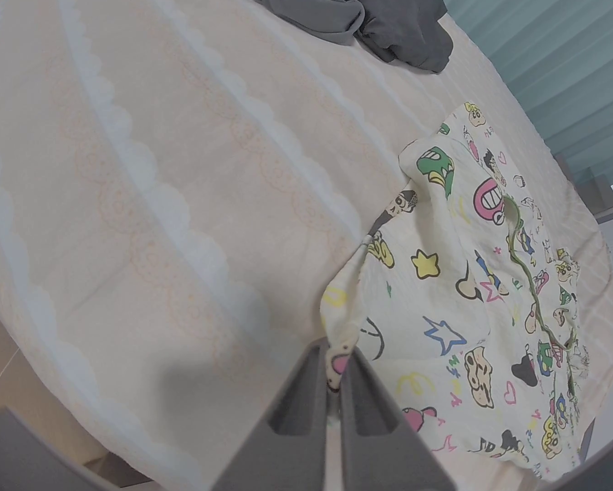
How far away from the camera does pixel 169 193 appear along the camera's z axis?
105 millimetres

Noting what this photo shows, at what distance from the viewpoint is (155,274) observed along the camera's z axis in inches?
3.75

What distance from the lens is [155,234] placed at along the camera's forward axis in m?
0.099

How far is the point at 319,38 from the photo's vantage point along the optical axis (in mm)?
185

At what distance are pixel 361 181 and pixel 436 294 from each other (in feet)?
0.289

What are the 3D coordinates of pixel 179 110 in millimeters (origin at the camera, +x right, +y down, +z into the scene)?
(-75, -75, 115)

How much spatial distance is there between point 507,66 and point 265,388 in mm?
1694

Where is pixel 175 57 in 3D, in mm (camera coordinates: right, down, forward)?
(-92, -122, 120)

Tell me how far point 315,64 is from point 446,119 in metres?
0.177

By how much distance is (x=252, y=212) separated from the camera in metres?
0.119

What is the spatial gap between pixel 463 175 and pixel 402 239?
90mm

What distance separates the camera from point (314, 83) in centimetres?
16.2

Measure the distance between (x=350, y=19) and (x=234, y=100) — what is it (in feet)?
0.548

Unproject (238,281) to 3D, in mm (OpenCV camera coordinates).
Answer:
(-31, 17, 108)

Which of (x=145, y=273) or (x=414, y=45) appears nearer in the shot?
(x=145, y=273)

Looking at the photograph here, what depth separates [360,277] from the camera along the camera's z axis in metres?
0.114

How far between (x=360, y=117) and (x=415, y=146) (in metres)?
0.051

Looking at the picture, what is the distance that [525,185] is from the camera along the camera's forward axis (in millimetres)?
289

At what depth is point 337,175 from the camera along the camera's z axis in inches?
5.78

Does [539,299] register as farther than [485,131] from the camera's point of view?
No

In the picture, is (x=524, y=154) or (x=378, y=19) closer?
(x=378, y=19)

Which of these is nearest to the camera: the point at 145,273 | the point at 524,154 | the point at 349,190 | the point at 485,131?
the point at 145,273

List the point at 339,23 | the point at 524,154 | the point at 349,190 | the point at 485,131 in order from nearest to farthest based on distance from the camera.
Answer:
the point at 349,190 < the point at 339,23 < the point at 485,131 < the point at 524,154
